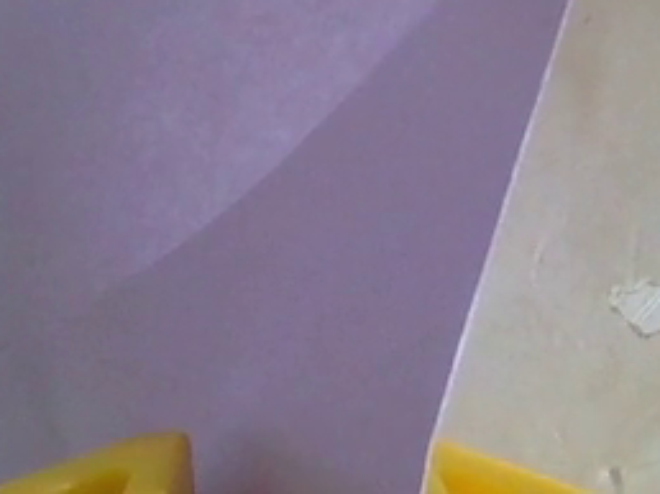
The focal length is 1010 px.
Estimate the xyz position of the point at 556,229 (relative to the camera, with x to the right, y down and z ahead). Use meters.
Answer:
(0.027, -0.002, 0.122)

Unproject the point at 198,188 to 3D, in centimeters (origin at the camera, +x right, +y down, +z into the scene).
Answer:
(-1.5, -0.7, 11.6)

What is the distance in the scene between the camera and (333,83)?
113mm

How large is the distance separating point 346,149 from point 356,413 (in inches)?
1.11

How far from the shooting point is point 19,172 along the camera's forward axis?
0.122 meters

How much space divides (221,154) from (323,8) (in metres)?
0.020

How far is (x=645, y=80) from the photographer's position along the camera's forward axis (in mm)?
122

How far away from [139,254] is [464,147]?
0.039m

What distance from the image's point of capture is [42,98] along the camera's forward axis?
0.399ft

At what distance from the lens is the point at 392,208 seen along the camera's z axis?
0.111 meters

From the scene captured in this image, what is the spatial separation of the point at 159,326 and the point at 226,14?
0.037 m

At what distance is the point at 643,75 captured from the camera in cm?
12.2

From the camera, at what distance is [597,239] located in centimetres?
12.2

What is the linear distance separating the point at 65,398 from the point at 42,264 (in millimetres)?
16

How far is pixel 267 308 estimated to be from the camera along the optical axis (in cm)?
11.2

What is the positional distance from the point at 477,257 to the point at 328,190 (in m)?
0.018

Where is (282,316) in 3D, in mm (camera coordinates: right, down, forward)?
(-5, 7, 112)

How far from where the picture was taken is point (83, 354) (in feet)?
0.389
